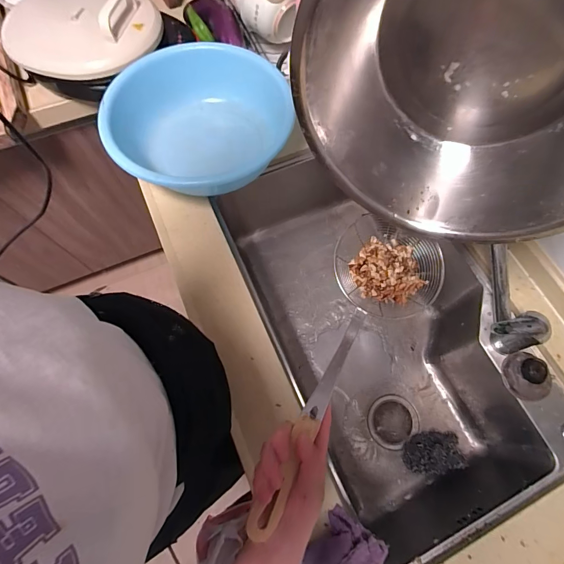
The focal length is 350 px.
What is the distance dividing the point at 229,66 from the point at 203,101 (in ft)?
0.302

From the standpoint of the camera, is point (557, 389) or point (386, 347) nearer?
point (557, 389)

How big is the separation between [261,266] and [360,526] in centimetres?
58.3

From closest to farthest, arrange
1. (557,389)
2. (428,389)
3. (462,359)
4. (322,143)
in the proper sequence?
(322,143) → (557,389) → (462,359) → (428,389)

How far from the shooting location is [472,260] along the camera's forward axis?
654 mm

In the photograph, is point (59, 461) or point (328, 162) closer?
point (59, 461)

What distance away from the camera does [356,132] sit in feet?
1.375

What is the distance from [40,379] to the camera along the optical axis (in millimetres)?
203

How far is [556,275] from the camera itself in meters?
0.574

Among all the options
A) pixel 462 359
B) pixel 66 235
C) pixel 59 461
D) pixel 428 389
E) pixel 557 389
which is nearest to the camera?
pixel 59 461

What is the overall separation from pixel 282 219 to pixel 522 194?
0.604m

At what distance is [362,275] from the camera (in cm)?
48.8

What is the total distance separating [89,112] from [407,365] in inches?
36.95

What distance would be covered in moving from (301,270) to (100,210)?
2.380ft

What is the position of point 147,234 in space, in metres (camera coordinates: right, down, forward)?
(-0.474, -0.172, 1.294)

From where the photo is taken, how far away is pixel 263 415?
1.769 ft

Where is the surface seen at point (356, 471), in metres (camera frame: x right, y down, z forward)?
(0.157, 0.395, 0.723)

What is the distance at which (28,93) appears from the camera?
2.712ft

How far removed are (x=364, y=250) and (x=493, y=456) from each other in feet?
1.727

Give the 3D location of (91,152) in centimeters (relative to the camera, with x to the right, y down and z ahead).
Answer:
(-51.9, -35.7, 100.8)

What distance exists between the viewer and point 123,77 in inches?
28.84

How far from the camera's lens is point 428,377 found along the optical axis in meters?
0.790

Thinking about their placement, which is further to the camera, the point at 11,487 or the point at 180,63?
the point at 180,63
